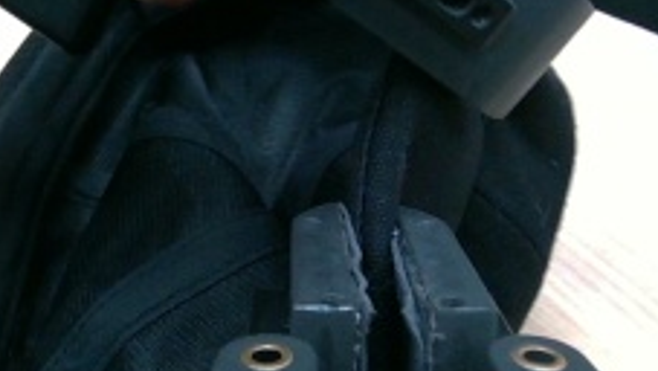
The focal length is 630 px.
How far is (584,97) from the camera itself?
254 mm

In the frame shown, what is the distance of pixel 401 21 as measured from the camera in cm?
8.1

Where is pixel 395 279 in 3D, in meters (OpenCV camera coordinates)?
(0.009, 0.014, 0.090)

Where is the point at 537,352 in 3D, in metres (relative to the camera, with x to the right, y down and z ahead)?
(0.023, 0.018, 0.069)

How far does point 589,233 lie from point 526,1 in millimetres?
143

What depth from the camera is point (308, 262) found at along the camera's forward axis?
3.42 inches

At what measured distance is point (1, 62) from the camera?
0.26 metres

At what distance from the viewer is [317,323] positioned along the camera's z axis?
0.246 feet

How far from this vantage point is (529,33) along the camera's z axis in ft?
0.27

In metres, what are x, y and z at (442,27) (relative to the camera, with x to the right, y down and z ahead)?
(0.014, -0.020, 0.081)

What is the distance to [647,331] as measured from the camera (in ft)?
0.59

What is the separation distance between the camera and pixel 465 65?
8.4 cm

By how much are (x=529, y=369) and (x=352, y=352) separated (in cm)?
2.1

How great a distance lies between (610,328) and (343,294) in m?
0.13

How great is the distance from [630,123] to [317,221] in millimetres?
187

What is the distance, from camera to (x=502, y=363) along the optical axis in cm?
6.6

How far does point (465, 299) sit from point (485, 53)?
0.03 metres
